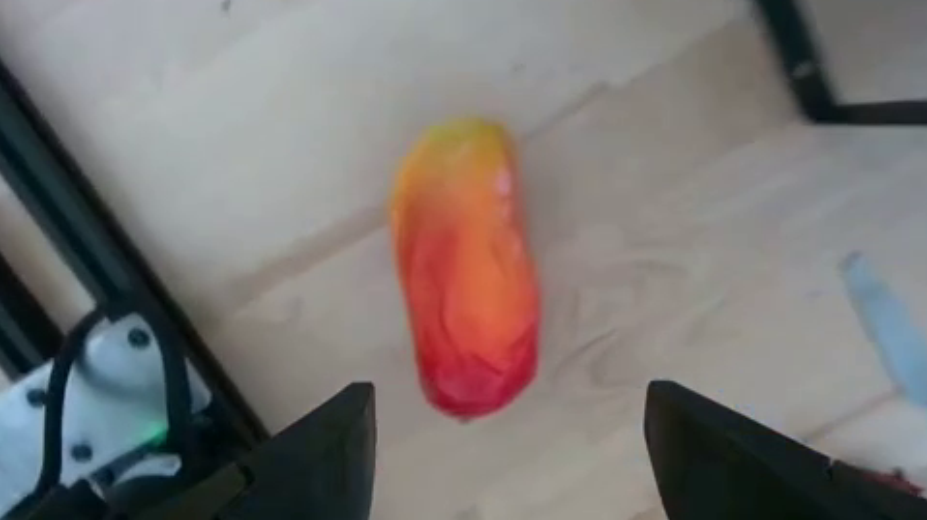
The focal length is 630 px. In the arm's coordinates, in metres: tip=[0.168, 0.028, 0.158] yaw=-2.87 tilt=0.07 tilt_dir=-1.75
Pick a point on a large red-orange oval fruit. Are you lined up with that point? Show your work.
Large red-orange oval fruit: at (455, 211)
Going straight down, the gripper lands at: (468, 251)
Error right in the picture ≈ -0.004 m
Error up in the picture ≈ 0.014 m
Picture right, in the arm's axes = (cos(yaw), sin(yaw)) = (cos(-2.87), sin(-2.87)) = (-0.963, -0.268)
Picture up, in the arm's axes = (-sin(yaw), cos(yaw)) = (0.268, -0.963)
Move = error right * picture right + error up * picture up = -0.004 * (-0.963, -0.268) + 0.014 * (0.268, -0.963) = (0.008, -0.012) m
New position = tip + move = (0.168, 0.028) + (0.008, -0.012) = (0.176, 0.016) m
Distance to move = sqrt(0.008^2 + (-0.012)^2) = 0.014 m
Lined up (within 0.02 m)? 0.014 < 0.02, so yes
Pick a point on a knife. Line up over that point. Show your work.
Knife: at (916, 368)
Going straight down, the gripper lands at: (468, 251)
Error right in the picture ≈ 0.215 m
Error up in the picture ≈ -0.068 m
Picture right, in the arm's axes = (cos(yaw), sin(yaw)) = (cos(-2.87), sin(-2.87)) = (-0.963, -0.268)
Picture up, in the arm's axes = (-sin(yaw), cos(yaw)) = (0.268, -0.963)
Move = error right * picture right + error up * picture up = 0.215 * (-0.963, -0.268) + (-0.068) * (0.268, -0.963) = (-0.225, 0.008) m
New position = tip + move = (0.168, 0.028) + (-0.225, 0.008) = (-0.057, 0.036) m
Distance to move = sqrt((-0.225)^2 + 0.008^2) = 0.225 m
Lined up to begin with (within 0.02 m)? 0.225 >= 0.02, so no
